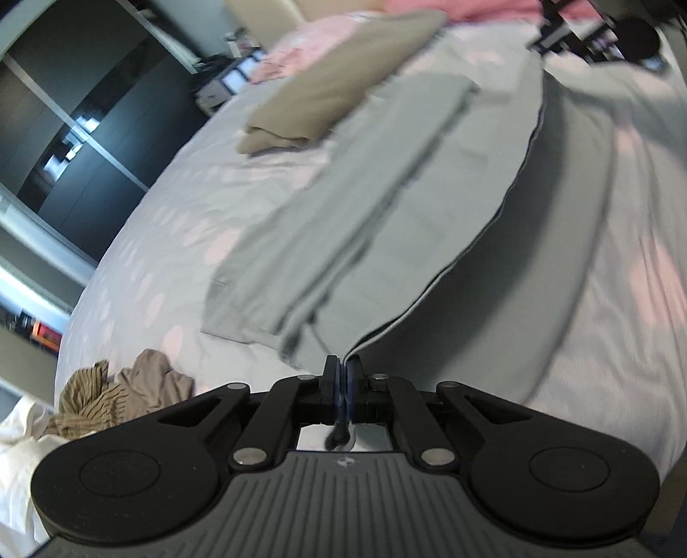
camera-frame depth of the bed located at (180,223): 25.7 inches
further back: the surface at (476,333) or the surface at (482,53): the surface at (482,53)
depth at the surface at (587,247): 7.1 inches
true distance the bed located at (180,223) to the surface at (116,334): 11.5 inches
